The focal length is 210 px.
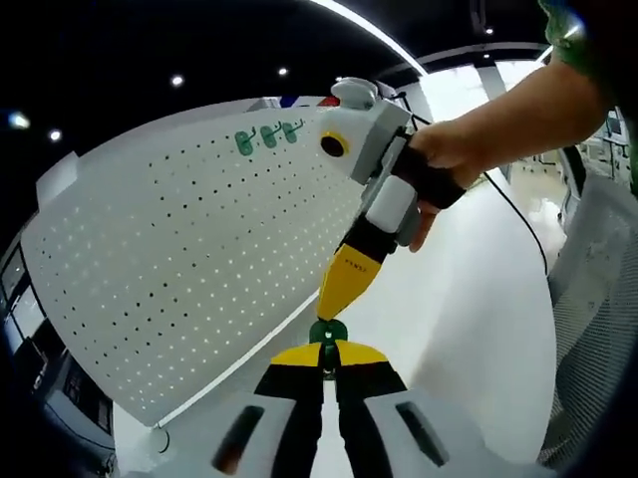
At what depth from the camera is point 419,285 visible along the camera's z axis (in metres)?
0.33

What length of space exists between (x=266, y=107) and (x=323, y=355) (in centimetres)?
309.0

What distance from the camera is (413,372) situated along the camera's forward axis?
0.630 ft

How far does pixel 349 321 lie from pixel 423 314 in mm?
116

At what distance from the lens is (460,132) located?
134 mm

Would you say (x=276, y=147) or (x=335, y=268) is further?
(x=276, y=147)

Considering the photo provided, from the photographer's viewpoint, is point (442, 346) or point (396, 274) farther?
point (396, 274)

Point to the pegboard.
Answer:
[178,259]

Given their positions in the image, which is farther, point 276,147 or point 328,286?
point 276,147

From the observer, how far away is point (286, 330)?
1.130 ft

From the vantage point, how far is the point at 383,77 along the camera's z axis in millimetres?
3875

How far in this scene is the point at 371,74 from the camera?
146.87 inches

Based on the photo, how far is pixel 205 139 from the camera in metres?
0.25

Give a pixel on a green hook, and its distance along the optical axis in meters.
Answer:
(328, 331), 0.125 meters

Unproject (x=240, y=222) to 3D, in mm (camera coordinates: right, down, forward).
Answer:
(-127, -33, 303)

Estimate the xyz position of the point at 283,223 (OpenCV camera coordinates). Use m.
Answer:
(-0.070, -0.035, 0.361)

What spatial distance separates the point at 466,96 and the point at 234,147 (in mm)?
5848

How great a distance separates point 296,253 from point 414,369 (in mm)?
273

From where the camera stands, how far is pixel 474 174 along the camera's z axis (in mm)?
155
